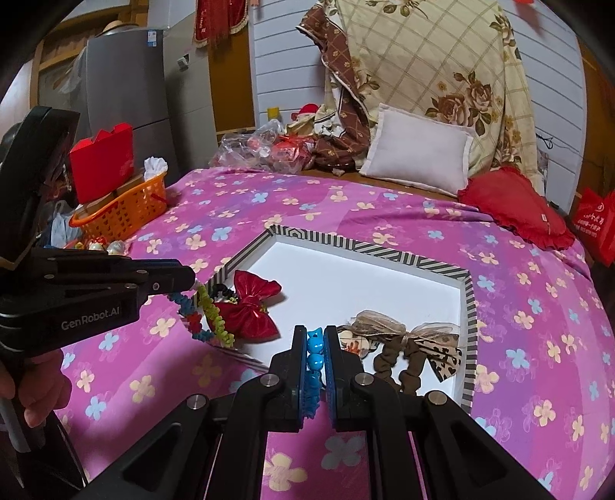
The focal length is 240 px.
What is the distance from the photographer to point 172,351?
25.2 cm

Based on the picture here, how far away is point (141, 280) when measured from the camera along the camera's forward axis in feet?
0.370

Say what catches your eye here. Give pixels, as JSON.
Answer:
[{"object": "multicoloured bracelet", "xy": [201, 317]}, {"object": "blue bead bracelet", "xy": [314, 360]}]

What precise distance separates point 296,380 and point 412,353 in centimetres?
18.2

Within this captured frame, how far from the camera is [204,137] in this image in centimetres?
134.7

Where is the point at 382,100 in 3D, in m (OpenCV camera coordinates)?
(0.314, -0.745, 0.791)

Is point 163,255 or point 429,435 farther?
point 163,255

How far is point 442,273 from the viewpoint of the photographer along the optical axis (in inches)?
12.20

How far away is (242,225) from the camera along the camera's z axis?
1.500ft

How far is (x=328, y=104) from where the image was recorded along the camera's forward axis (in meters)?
0.862

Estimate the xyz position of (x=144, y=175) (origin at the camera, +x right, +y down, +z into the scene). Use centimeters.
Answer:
(-46.3, -27.3, 50.5)

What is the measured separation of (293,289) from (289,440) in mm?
201

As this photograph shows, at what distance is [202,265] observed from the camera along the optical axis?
1.269ft

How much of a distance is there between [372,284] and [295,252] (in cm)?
14.0

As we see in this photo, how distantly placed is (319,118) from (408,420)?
3.574 feet

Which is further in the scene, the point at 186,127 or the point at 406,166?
the point at 186,127

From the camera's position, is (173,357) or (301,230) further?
(301,230)

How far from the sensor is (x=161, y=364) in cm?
23.7
